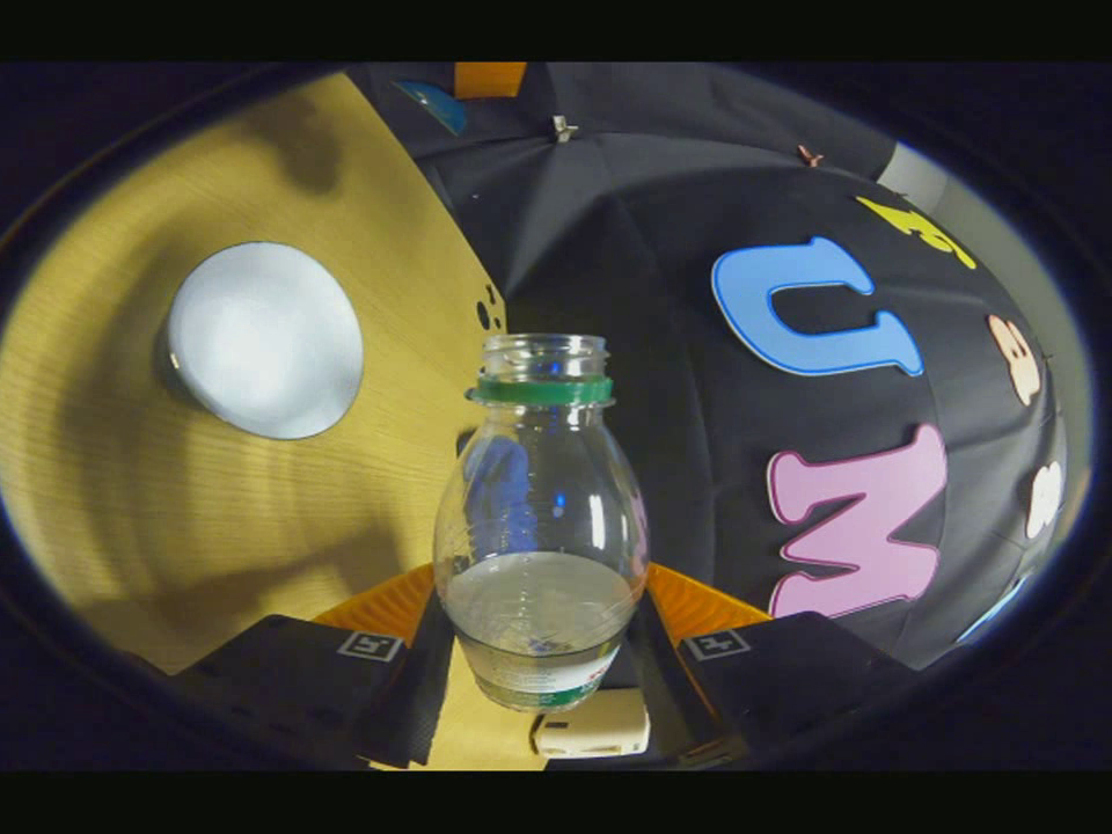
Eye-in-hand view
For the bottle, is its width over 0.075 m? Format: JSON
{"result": false}
